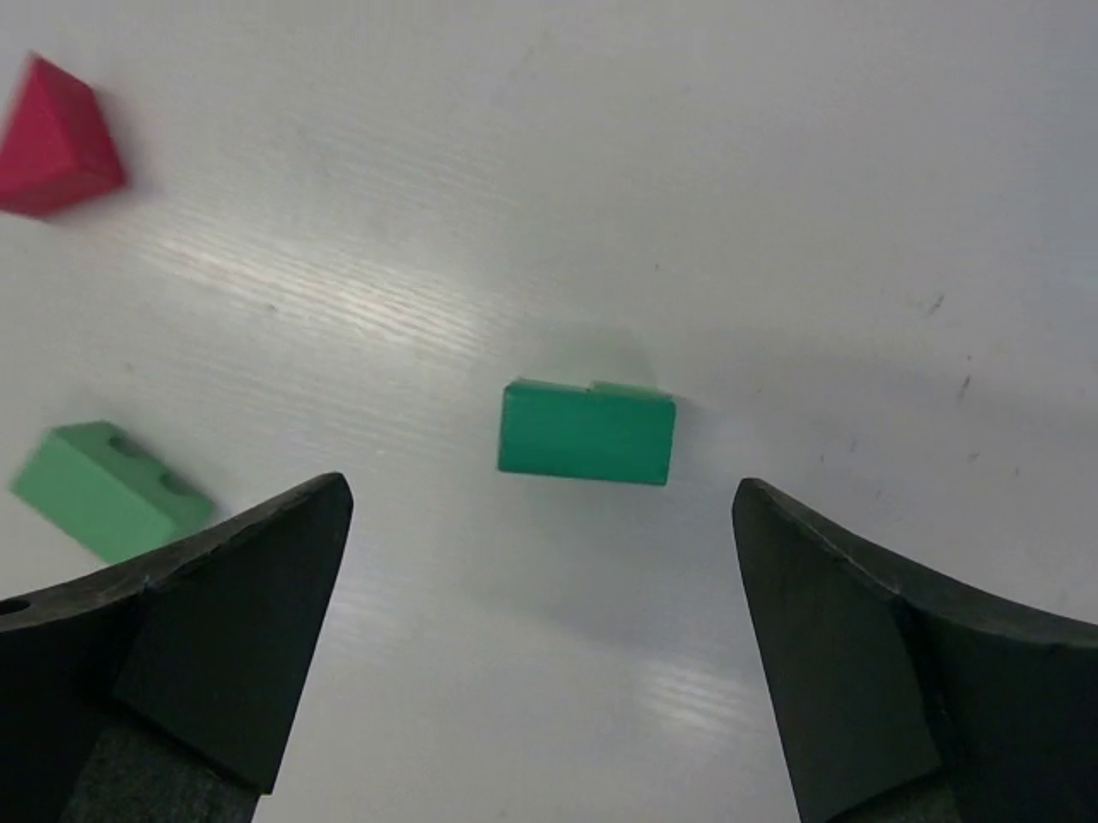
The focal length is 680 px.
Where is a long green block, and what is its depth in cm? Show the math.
Position in the image: (90, 479)
Opposite edges: (78, 540), (146, 452)
Size in pixels = sqrt((146 - 78)^2 + (540 - 452)^2) = 111 px
Actual size ≈ 4.1 cm
Depth = focal length * actual size / size in pixels = 680 * 4.1 / 111 = 25.1 cm
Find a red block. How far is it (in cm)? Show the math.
Position in the image: (59, 158)
Opposite edges: (62, 71), (62, 208)
Size in pixels = 208 - 71 = 137 px
Actual size ≈ 4.9 cm
Depth = focal length * actual size / size in pixels = 680 * 4.9 / 137 = 24.3 cm
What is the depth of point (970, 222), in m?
0.27
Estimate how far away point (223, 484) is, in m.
0.28
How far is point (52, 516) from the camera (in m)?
0.25
